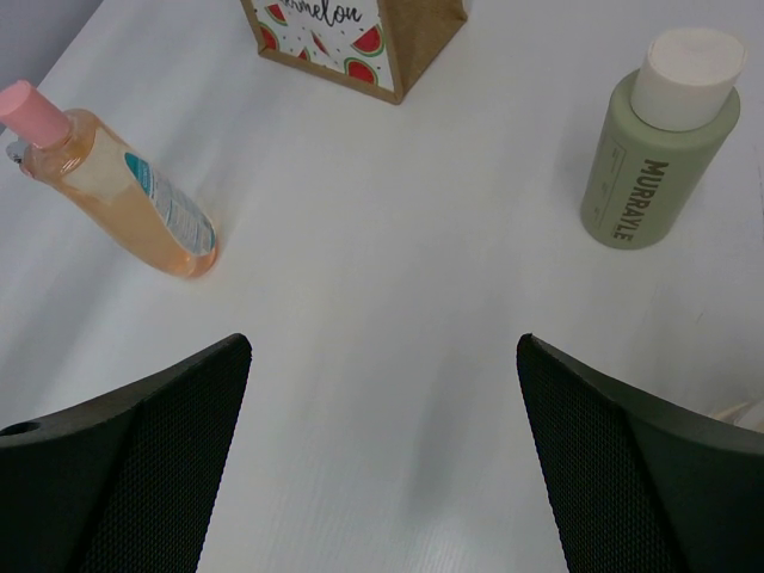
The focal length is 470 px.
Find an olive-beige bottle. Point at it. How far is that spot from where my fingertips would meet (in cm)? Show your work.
Where the fingertips would meet: pixel (383, 342), depth ≈ 14.9 cm
Olive-beige bottle: pixel (675, 108), depth ≈ 25.1 cm
Forward = object depth - fingertip depth = 25.1 - 14.9 = 10.2 cm
Right of the fingertips ≈ 15.8 cm
Down from the fingertips ≈ -11.6 cm
Total distance = √(forward² + right² + down²) = √(10.2² + 15.8² + (-11.6)²) = 22.1 cm
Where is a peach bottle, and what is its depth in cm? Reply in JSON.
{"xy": [75, 154], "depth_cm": 31.6}
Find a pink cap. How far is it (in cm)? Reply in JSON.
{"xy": [28, 114], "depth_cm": 29.2}
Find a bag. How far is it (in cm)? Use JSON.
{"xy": [373, 47], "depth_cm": 45.1}
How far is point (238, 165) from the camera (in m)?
0.501
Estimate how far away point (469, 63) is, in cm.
48.6
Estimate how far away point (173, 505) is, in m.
0.100
